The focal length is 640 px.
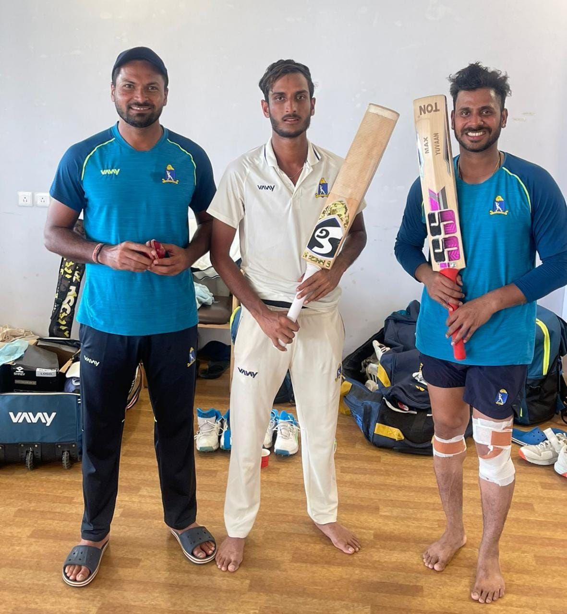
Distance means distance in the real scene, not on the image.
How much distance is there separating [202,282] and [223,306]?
0.95 feet

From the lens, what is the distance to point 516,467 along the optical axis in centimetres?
291

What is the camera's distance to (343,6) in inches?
138

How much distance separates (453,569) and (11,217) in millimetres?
3160

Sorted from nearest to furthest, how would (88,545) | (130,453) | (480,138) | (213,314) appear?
(480,138) < (88,545) < (130,453) < (213,314)

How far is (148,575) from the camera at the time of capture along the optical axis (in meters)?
2.09

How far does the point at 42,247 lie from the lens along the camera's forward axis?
3912 mm

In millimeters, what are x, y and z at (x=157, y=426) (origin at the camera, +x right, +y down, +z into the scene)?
(-414, 393, 2107)

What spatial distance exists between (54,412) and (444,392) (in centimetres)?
166

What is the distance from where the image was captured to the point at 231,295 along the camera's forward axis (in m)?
3.74

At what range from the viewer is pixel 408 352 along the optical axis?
3334 mm

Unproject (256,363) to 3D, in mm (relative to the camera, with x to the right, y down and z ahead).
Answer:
(-85, 177, 2021)

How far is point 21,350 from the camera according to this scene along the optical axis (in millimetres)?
3213

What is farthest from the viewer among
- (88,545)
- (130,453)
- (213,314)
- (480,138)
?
(213,314)

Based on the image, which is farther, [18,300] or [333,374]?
[18,300]

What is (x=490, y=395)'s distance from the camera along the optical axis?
1.92 m

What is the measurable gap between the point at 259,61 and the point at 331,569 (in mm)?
2702

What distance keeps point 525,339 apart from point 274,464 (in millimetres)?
1387

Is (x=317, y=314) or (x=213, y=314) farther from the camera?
(x=213, y=314)

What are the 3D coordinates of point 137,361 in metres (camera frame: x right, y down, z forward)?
(-0.45, 0.17, 2.00)

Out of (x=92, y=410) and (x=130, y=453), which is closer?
(x=92, y=410)

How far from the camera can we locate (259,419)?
6.82 feet

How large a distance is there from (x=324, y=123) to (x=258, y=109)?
0.39m
